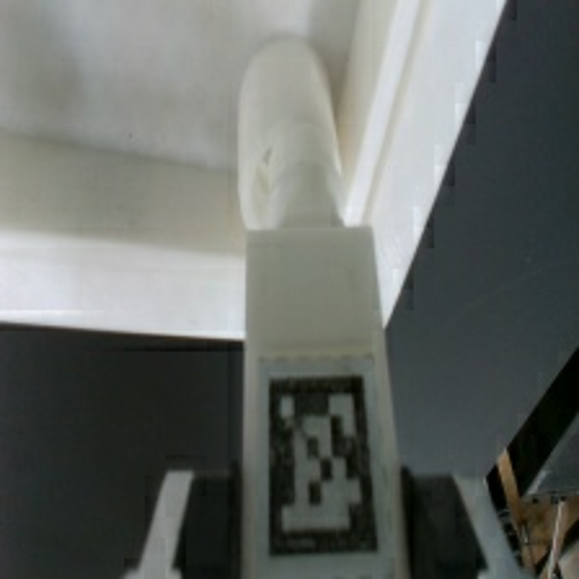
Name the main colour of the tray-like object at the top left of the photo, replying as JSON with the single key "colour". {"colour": "white"}
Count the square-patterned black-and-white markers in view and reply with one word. One
I'd like the distance from the camera to the panel at (104,104). I need it in millimeters. 138
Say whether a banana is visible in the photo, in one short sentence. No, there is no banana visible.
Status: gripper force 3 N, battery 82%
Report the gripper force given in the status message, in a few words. 3 N
